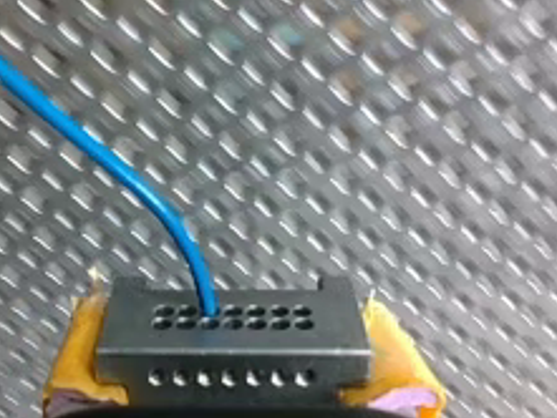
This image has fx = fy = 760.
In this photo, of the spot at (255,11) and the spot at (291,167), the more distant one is the spot at (291,167).
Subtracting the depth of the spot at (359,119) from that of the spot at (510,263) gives 0.044 m.
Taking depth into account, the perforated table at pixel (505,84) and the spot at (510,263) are 0.084 m apart.
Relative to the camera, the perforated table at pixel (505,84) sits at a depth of 0.267 m.
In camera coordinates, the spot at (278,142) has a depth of 0.279 m.
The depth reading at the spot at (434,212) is 0.301 m.
